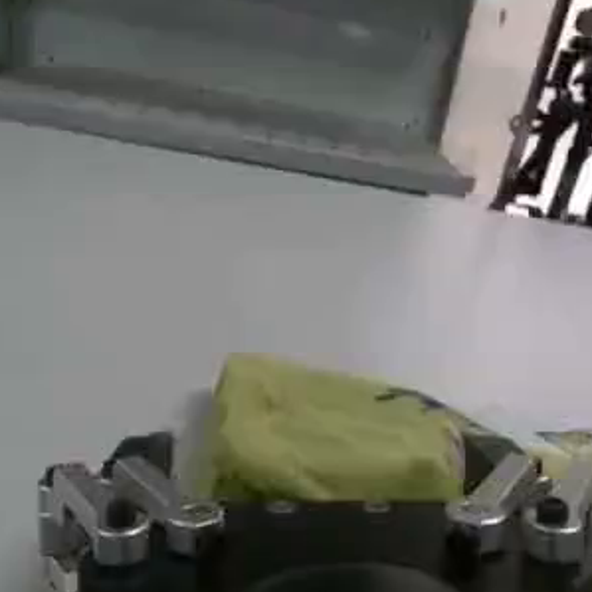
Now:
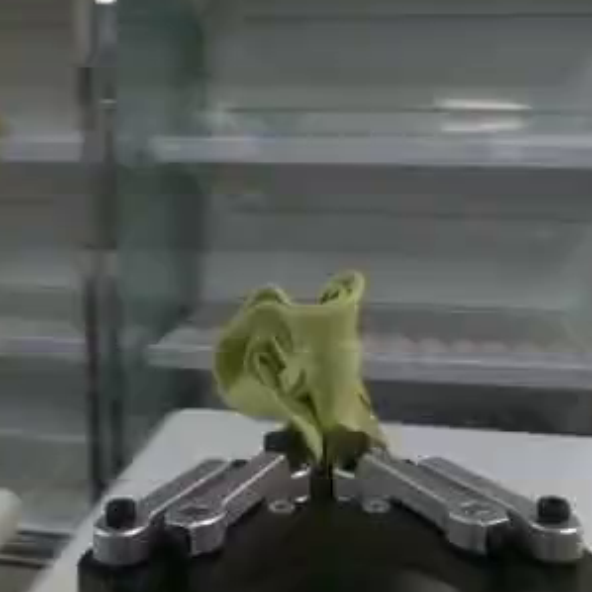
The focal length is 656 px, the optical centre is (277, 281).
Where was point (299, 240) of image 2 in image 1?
[140, 12]
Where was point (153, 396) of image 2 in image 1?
out of view
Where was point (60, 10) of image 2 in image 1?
out of view
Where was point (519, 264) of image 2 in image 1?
[359, 72]
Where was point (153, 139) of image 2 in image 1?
out of view
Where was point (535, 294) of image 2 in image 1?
[370, 105]
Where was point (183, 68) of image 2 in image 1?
out of view
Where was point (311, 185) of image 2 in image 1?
out of view
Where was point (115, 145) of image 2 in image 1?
out of view
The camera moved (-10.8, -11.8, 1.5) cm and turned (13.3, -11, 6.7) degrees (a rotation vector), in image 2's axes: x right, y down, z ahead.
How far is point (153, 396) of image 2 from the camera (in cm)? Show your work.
Same point in image 1: out of view, so can't triangulate
Estimated depth ~ 124.3 cm
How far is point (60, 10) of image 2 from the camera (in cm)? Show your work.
Same point in image 1: out of view, so can't triangulate
Estimated depth ~ 145.9 cm
